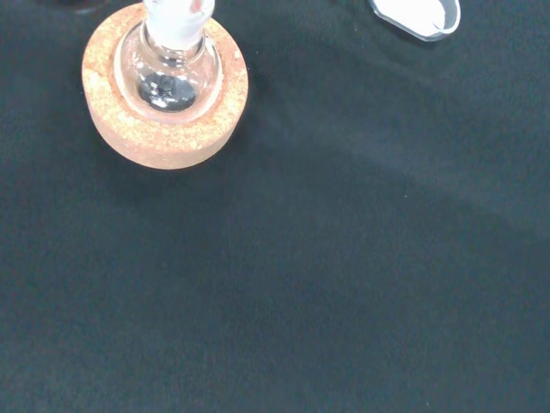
Which one is more in the foreground, point 46,89 or point 521,127?

point 46,89

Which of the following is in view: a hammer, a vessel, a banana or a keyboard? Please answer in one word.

Vessel

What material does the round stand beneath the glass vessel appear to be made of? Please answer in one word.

Cork

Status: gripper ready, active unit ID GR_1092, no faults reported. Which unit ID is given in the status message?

GR_1092

Work out how far point 33,255 is from the camera's viewpoint. Give it in cm.

25.0

I need to know if point 82,383 is closer than 40 cm to the camera. Return a boolean.

True

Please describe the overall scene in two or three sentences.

A clear glass vessel with a whitish top rests on a round, tan ring near the upper left of a dark surface. Part of a shallow, translucent container with something white in it is visible at the upper right. The rest of the surface is largely empty.

